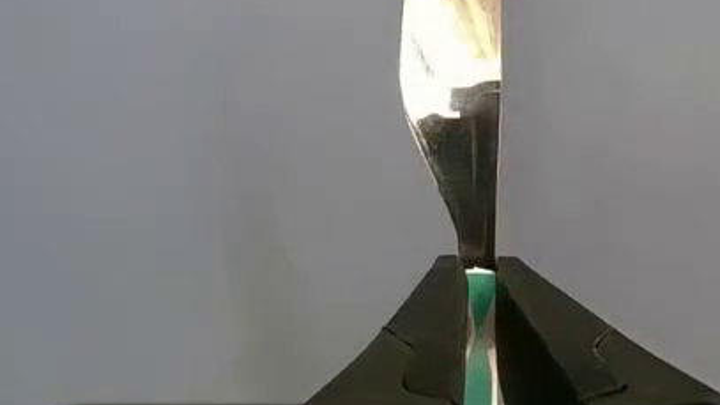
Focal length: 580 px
- Is point (158, 386) farther from the camera than point (6, 46), or is it the other way around?
- Point (6, 46)
- So how far away from us is point (211, 59) in this picture?
- 7.1 inches
- How far away does point (352, 195) sit from the point where this was shot?
- 6.3 inches
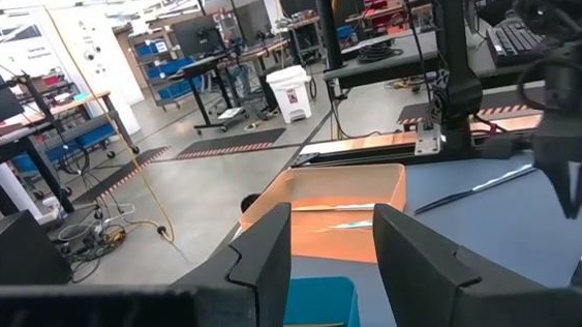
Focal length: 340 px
- Is point (231, 43) farther from the camera than point (216, 143), or is it the other way around?
- Point (231, 43)
- So how far away from us is point (82, 195) in this picture?
- 162.0 inches
- How far away does point (105, 52) sit from the point where this was shot?
- 211.6 inches
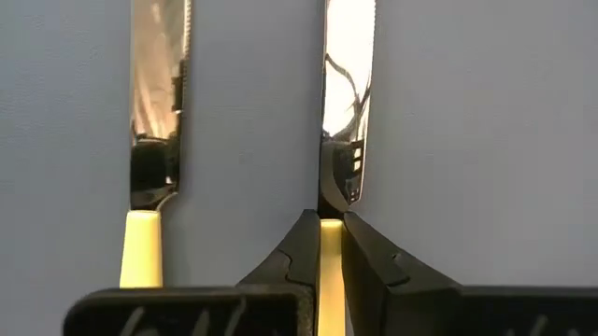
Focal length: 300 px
- So how far away from us is point (355, 276) in this picture?
- 3.0 inches
- How far away does point (492, 27) sit from the point where this was shot?
- 4.3 inches
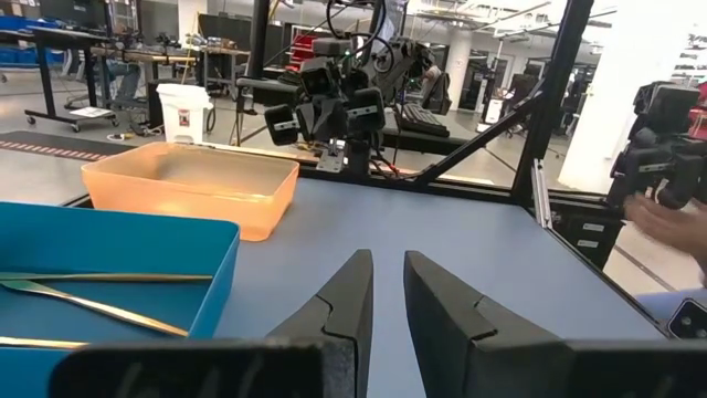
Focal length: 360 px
- So how far away from us is point (411, 258) in this picture?
- 3.9 inches
- How far away does point (620, 28) sit from the point where this was shot?
- 137.8 inches
